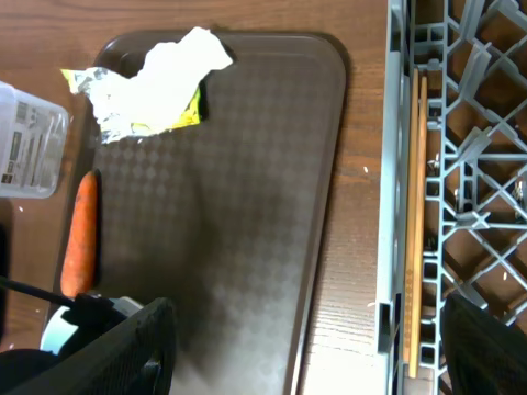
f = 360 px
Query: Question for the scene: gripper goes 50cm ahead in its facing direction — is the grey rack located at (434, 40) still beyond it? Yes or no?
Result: no
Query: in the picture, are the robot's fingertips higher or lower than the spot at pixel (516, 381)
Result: higher
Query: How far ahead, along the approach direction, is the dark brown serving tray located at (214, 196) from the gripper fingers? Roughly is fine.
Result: 26cm
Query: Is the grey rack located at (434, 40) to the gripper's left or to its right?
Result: right
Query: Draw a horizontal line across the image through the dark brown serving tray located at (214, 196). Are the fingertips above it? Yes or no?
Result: no
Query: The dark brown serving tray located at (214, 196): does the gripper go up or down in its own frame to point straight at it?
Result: down
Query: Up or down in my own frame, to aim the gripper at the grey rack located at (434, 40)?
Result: up
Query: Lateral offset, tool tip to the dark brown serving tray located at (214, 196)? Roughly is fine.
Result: 10cm to the left
